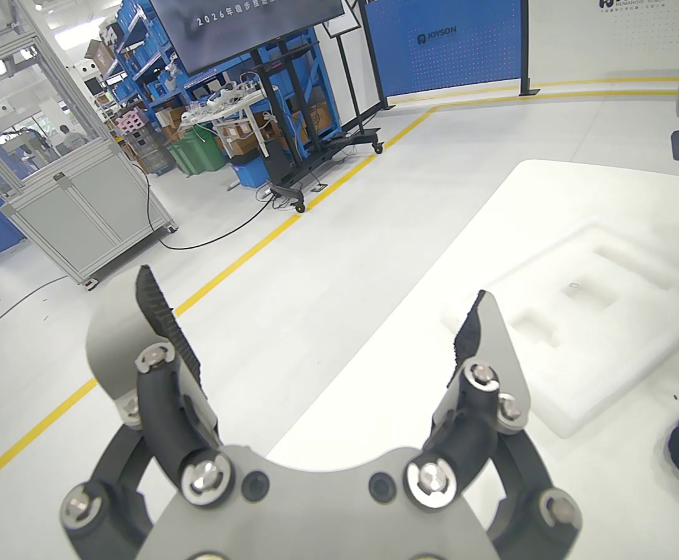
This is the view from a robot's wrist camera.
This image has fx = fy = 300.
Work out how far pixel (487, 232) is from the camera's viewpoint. 562 mm.
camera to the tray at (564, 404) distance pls 303 mm.
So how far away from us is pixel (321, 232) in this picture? 1939 mm.
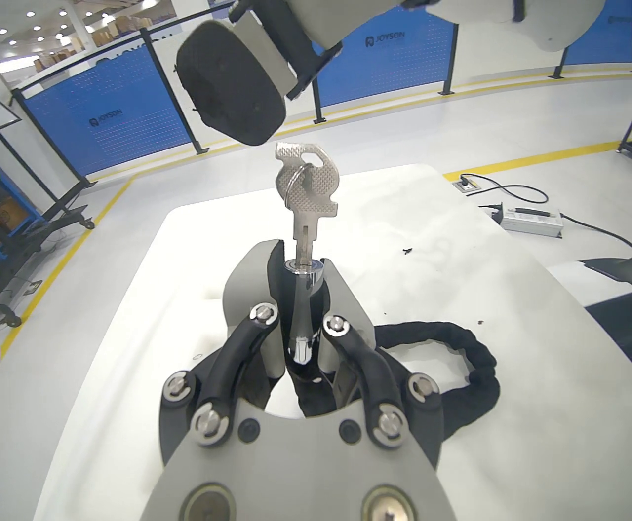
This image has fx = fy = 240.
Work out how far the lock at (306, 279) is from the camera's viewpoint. 99 mm.
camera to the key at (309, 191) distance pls 106 mm.
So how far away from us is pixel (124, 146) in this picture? 2538 mm.
